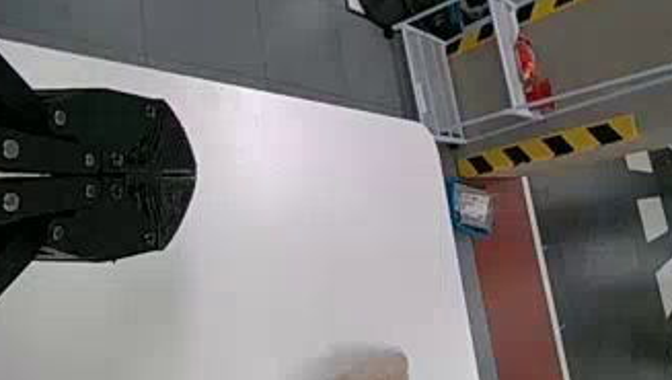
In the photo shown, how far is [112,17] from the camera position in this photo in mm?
1128

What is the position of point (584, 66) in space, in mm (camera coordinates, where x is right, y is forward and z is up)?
(1066, 1861, 529)

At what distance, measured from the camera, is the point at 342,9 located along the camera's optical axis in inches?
72.81

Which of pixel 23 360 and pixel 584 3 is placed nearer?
pixel 23 360

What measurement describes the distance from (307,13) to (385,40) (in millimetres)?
495

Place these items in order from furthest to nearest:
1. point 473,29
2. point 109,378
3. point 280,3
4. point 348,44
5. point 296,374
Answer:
1. point 473,29
2. point 348,44
3. point 280,3
4. point 296,374
5. point 109,378

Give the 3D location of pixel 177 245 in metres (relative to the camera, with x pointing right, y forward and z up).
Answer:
(-0.102, 0.290, -0.036)

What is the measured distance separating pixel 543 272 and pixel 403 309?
275.9 cm

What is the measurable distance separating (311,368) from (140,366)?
13.3cm

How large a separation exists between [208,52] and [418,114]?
110.2 centimetres

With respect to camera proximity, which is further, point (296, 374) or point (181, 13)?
point (181, 13)

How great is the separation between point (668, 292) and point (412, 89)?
19.642ft

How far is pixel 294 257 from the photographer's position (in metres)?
0.358

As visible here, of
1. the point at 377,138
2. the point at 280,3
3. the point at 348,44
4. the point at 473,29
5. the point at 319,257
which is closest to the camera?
the point at 319,257

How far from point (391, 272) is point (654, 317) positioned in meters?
5.895

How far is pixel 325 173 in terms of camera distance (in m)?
0.401

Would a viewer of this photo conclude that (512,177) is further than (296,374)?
Yes

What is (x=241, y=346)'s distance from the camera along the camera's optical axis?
0.309 m

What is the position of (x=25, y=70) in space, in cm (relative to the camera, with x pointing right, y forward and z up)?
(-17.2, 24.5, 6.6)

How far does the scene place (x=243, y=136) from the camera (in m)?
0.344

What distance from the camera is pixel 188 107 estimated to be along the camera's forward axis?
0.313 meters

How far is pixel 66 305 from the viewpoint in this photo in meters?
0.240

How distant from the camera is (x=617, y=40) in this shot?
5.827 ft
